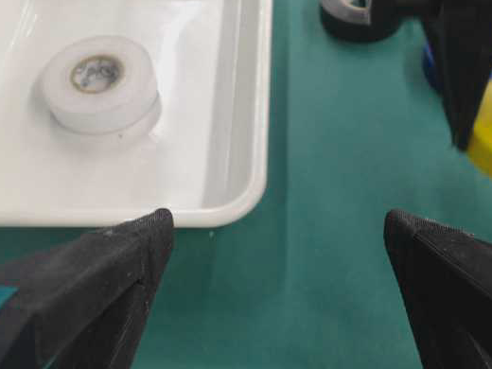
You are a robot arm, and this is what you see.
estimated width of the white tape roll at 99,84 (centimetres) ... 7.4
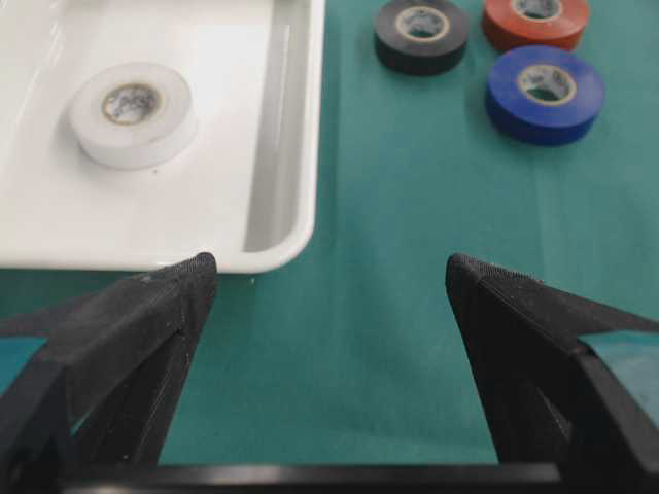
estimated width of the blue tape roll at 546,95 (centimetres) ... 7.3
